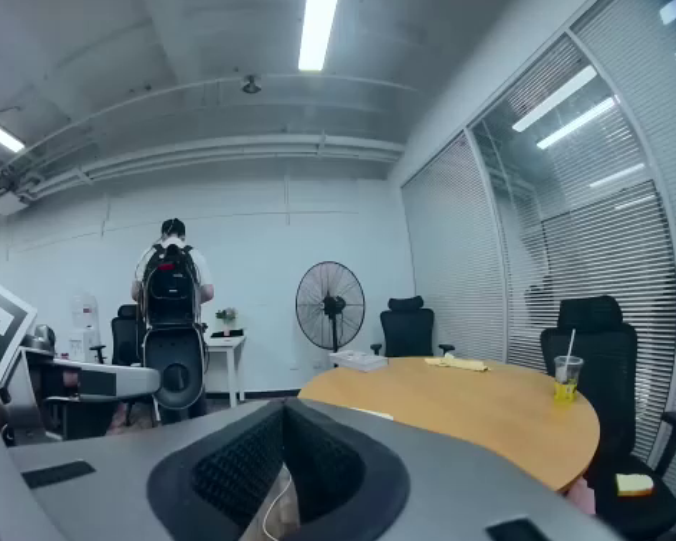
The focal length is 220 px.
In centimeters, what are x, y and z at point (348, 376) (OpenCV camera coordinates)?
(5.7, 45.5, 88.0)

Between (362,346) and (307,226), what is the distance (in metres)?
1.524

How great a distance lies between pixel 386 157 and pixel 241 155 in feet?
5.523

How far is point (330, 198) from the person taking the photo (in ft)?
8.702

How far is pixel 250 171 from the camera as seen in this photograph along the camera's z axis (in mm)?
2436

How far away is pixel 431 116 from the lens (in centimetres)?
192.4

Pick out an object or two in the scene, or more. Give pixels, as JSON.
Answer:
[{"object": "table", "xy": [478, 409]}]

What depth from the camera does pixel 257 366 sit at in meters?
2.100

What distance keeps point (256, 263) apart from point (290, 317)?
0.721 m

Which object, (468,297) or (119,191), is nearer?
(468,297)

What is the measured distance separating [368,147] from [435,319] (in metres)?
1.957

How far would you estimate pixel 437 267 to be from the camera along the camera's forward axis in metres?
2.104

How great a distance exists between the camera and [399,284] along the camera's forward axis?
2550mm

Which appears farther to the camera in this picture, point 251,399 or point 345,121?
point 345,121

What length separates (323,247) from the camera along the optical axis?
2507 mm

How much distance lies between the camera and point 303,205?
8.338 feet

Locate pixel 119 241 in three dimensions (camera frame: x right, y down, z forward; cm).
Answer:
(-264.6, -43.4, 183.8)
